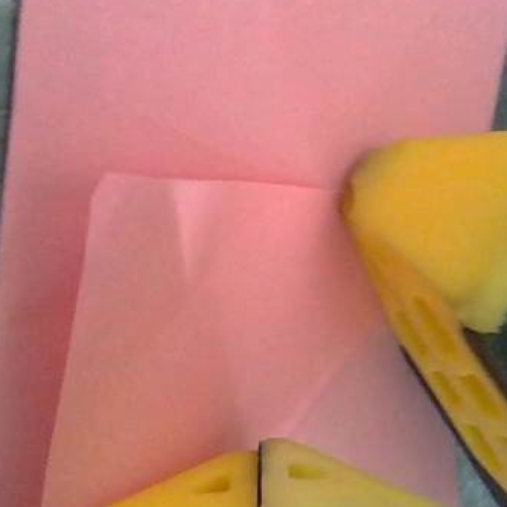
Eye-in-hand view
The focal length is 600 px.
In the camera picture, the jaws need to travel toward the paper seen at (271, 37) by going up.
Counting only the direction the gripper points, the paper seen at (271, 37) is ahead of the jaw tips by 2.7 cm.
